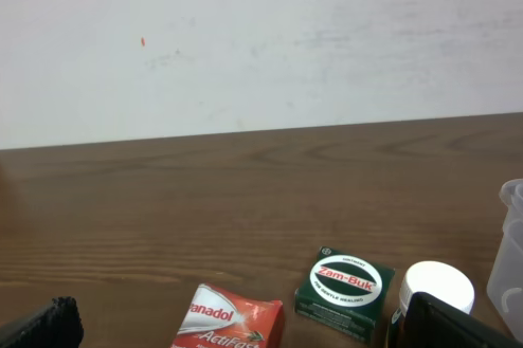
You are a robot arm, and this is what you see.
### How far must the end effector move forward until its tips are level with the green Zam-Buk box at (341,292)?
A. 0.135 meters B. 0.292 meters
A

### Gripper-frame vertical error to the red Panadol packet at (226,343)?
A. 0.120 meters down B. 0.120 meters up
A

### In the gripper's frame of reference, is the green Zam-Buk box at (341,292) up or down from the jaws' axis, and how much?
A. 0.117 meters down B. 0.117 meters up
A

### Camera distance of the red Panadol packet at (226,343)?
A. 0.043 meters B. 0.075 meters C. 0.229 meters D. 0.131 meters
C

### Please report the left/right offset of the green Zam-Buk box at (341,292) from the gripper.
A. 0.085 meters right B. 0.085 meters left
A

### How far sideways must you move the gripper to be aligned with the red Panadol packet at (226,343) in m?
0.004 meters left

